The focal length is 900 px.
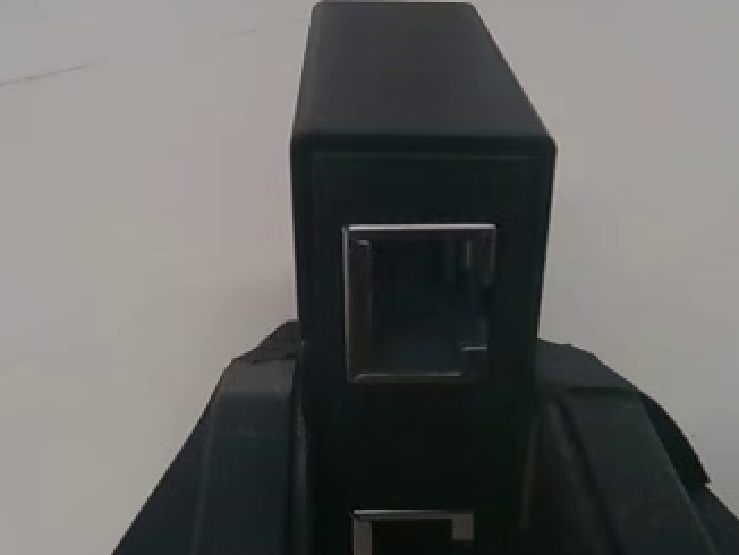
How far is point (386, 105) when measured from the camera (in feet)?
0.250

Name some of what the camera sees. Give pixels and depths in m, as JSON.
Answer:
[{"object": "box", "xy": [418, 254], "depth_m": 0.072}]

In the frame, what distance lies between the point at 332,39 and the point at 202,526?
0.053 meters

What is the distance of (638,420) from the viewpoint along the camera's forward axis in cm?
7.4

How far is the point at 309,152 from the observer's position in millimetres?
71

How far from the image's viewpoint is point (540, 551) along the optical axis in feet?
0.251

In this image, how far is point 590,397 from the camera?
0.251 feet

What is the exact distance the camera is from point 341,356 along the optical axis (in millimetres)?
74

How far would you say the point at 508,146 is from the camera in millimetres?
70

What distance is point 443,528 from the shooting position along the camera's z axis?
8.0 cm

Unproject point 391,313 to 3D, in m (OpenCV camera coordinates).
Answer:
(0.002, 0.003, 0.074)

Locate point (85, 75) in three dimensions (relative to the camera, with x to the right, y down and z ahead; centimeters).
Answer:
(-6.4, -4.5, 19.9)

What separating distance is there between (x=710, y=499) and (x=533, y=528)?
1.6 cm

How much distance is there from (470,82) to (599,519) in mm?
39

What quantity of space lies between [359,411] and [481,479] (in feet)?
0.041
